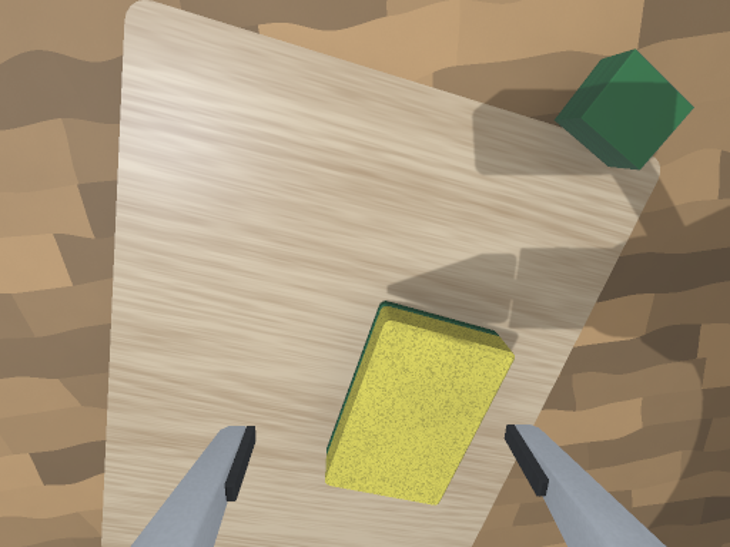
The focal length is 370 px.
Work out how far the sponge at pixel (414,403) is from the camera's viewpoint. Approx. 19.5 centimetres.
From the camera, how far is the block at pixel (623,111)? Approx. 15.5 centimetres.
I want to know how far pixel (49,453) is from the camera. Approx. 22.6 centimetres.
